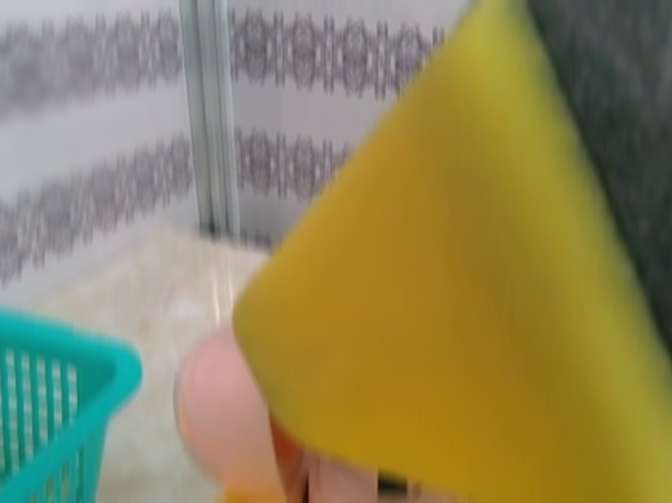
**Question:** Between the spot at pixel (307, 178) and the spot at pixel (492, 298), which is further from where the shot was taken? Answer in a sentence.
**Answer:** That would be the spot at pixel (307, 178).

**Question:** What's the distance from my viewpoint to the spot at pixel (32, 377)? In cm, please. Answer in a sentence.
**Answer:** The depth is 35.3 centimeters.

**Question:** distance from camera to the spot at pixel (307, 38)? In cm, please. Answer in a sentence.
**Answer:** It's roughly 66.8 centimeters from the lens.

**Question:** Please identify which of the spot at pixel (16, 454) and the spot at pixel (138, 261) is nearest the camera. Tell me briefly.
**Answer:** Should be the spot at pixel (16, 454).

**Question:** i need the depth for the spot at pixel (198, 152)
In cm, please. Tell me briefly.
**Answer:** Roughly 75.5 centimeters.

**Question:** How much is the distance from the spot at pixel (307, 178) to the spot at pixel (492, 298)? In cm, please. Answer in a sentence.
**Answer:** It's about 70.9 centimeters.

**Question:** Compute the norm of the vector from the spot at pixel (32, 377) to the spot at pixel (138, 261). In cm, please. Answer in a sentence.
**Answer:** I get 32.1 centimeters.

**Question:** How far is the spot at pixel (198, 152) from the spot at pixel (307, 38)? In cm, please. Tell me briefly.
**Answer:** Roughly 19.4 centimeters.

